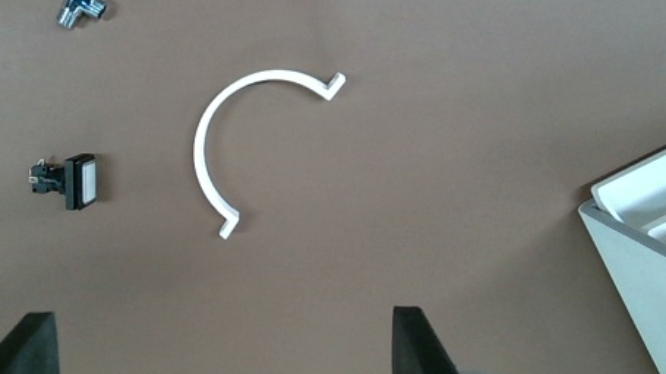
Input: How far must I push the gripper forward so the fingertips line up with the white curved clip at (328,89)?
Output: 39.1 cm
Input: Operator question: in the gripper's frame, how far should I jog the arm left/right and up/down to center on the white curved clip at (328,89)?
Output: right 7.2 cm, up 4.5 cm
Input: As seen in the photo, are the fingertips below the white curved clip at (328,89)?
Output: yes
